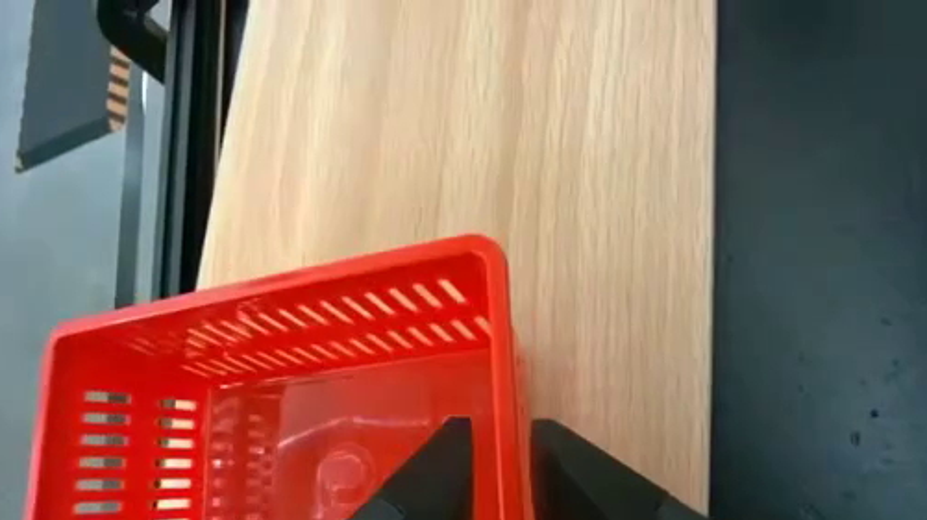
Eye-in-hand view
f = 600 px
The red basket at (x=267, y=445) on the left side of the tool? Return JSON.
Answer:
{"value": true}
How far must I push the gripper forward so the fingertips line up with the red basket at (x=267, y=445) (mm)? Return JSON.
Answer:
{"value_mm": 88}
